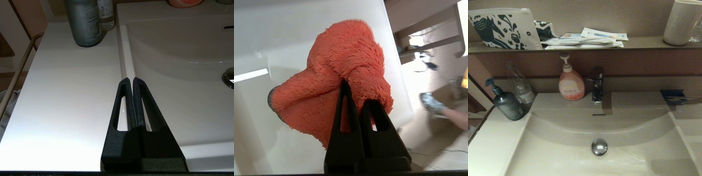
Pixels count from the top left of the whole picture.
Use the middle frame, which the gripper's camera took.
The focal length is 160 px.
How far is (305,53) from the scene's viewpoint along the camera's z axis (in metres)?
0.305

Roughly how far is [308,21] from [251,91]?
0.169 m

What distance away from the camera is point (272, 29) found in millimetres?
281

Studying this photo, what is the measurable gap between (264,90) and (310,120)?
19.7 cm

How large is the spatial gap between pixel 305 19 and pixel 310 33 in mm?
29

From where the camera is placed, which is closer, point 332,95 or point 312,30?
point 332,95

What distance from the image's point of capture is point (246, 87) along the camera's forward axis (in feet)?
0.867

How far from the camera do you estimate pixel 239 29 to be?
261 mm

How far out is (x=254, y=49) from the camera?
26.9 centimetres

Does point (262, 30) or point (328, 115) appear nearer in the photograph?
point (328, 115)

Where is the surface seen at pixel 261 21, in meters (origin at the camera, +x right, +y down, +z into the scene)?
(-0.161, -0.119, 0.274)

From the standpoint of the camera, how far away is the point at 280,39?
286 millimetres

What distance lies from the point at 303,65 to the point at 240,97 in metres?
0.122

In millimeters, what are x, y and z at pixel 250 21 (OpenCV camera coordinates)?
(-178, -117, 268)

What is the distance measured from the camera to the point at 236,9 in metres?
0.260

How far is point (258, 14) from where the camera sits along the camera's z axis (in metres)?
0.272

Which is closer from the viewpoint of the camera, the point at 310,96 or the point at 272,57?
the point at 310,96

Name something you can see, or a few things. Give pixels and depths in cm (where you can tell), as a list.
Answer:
- off-white counter [248,109]: 26.5 cm
- orange-red towel [343,63]
